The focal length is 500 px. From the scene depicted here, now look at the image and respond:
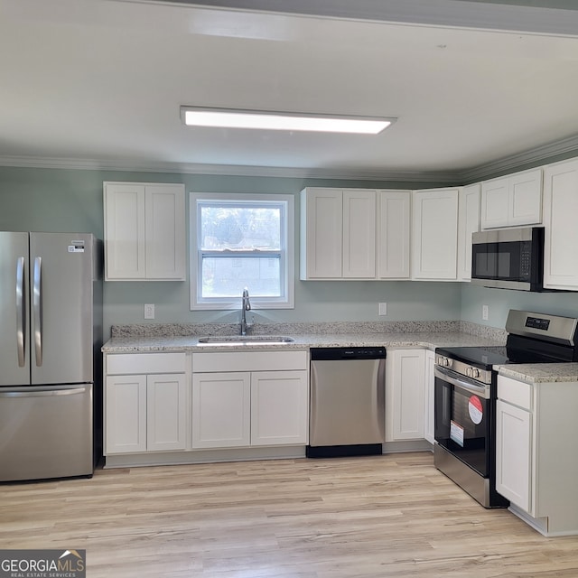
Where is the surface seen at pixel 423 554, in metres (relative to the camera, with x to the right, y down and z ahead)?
(0.71, 1.41, 2.68)

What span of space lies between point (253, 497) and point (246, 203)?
2429 millimetres

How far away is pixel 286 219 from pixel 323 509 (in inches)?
96.1

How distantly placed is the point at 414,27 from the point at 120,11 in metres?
0.84

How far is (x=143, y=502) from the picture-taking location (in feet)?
10.7

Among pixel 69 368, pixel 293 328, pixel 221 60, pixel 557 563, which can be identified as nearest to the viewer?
pixel 221 60

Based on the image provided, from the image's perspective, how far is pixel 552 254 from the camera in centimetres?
310

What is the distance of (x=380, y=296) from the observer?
185 inches

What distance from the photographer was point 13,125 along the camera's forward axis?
3111 millimetres

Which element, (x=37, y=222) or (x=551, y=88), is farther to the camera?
(x=37, y=222)

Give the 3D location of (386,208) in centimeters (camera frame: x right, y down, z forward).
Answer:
(85, -70, 435)

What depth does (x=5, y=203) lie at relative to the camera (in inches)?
162

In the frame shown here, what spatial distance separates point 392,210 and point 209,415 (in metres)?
2.29

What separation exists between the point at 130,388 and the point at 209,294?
1.10 m

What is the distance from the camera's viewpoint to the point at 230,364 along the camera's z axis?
3889 millimetres

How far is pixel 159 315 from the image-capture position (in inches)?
172

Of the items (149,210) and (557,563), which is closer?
(557,563)

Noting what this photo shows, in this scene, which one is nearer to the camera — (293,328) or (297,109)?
(297,109)

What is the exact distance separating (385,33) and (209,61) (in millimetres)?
865

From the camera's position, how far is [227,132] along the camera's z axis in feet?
10.5

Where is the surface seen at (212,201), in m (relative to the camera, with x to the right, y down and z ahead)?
(-0.67, -0.77, 4.42)

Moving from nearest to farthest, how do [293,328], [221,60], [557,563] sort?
[221,60], [557,563], [293,328]

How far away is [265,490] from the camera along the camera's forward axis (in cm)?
345
